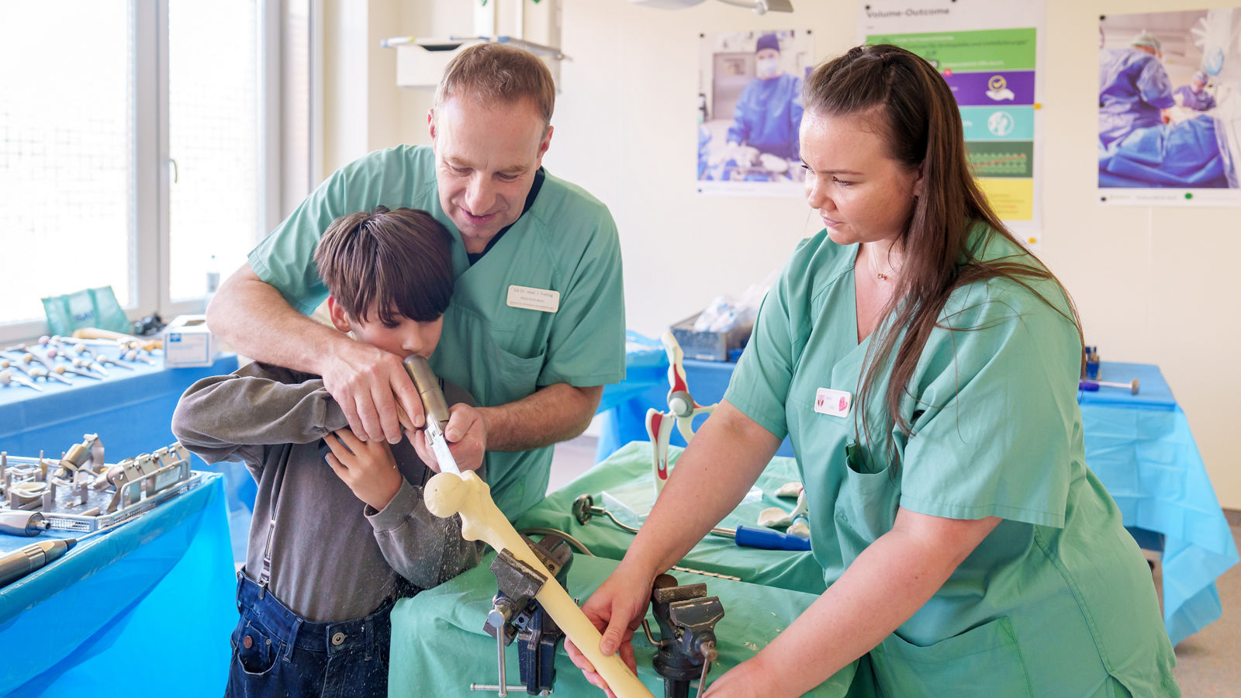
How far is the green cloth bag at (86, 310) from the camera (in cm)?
313.7
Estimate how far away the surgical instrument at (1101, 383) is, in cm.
308.2
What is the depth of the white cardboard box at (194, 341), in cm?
282.0
